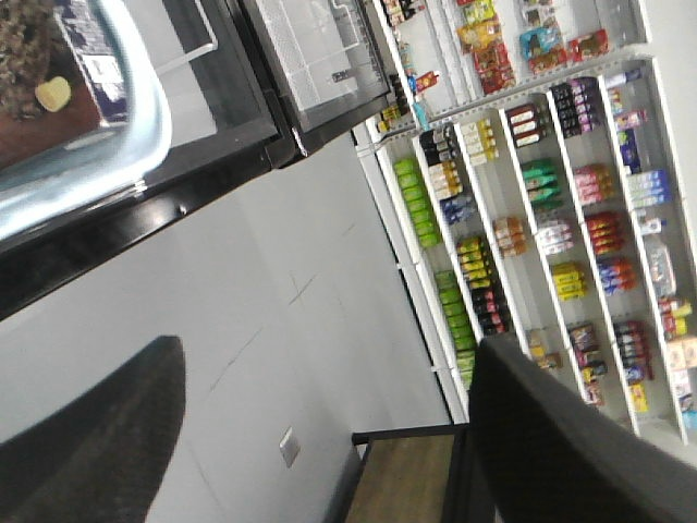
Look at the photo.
Query: In gripper-forward terms, how far away is the cookies @ (x=52, y=94) from the tips (mm)?
Result: Estimated 219 millimeters.
Query: In gripper-forward terms, how far away is the basket @ (x=147, y=120) from the tips (mm)?
Result: Estimated 242 millimeters.
Query: As viewed from the wrist camera, by how much is the basket @ (x=147, y=120) above or below the gripper's line (mm)?
Result: 17 millimeters up relative to the gripper axis.
